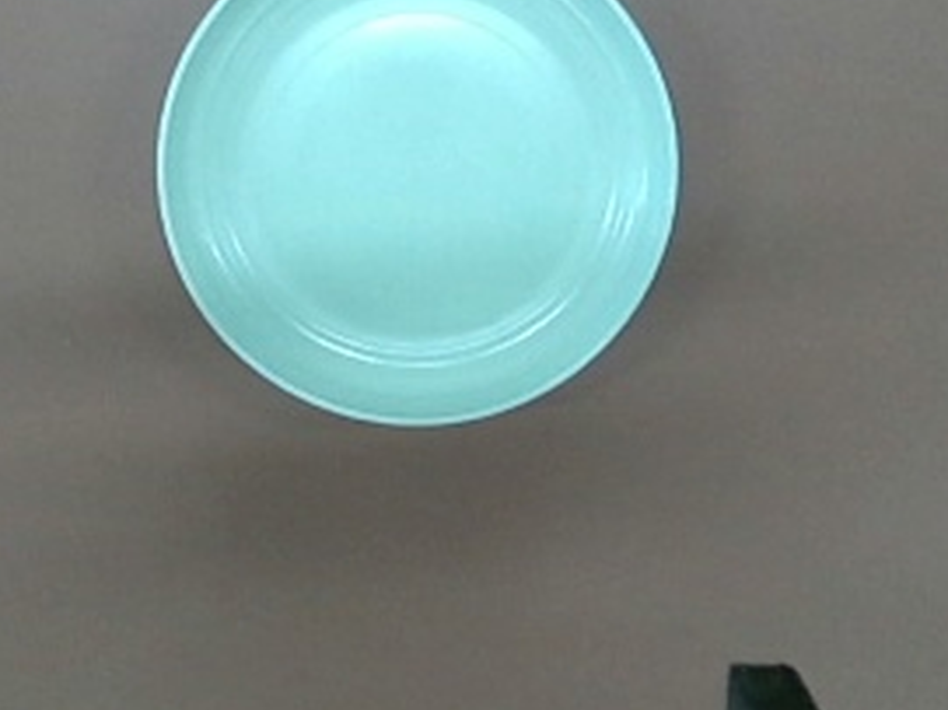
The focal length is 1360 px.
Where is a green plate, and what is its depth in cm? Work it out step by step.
Pixel: (414, 173)
Edge pixels: (159, 167), (680, 167)
Size in the image = 680 - 159 = 521 px
Actual size ≈ 19.7 cm
Depth = focal length * actual size / size in the image = 1360 * 19.7 / 521 = 51.4 cm
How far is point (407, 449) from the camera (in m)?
0.554
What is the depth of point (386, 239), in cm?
53.5
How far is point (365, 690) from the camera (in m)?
0.569
